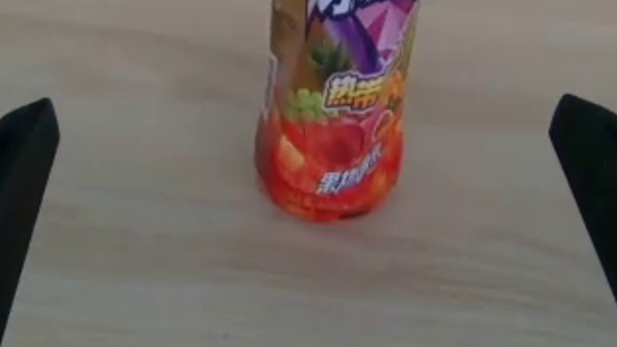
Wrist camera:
Input: In terms of depth, which comes first from the camera: the bottle @ column 361, row 6 or the spot at pixel column 616, row 12?
Output: the bottle @ column 361, row 6
Input: Determine whether the spot at pixel column 359, row 155 is positioned farther from the camera than the spot at pixel column 192, row 106. Answer yes or no.
Output: no
Input: Say the depth of the spot at pixel column 563, row 65. (Unit: cm)
Output: about 35.8 cm
Input: please estimate depth for the spot at pixel column 492, row 173
(Unit: cm)
Output: about 29.8 cm
Input: From where the camera sits, does the spot at pixel column 610, row 79 lie nearer than the spot at pixel column 335, row 246? Answer yes or no.
Output: no
